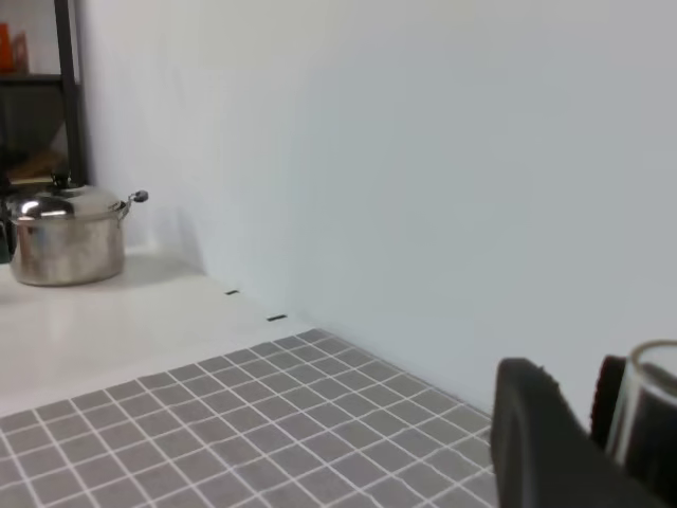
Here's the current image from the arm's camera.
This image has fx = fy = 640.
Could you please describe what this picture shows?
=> A shiny metal cooking vessel sits on a white surface beside a grey tiled area and a plain white wall, with dark gripper parts at the lower right.
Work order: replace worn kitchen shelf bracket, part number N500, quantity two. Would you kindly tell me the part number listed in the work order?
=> N500
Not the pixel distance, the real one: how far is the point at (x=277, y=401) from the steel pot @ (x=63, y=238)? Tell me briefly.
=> It's about 23.6 inches.
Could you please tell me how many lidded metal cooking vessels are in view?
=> Just one.
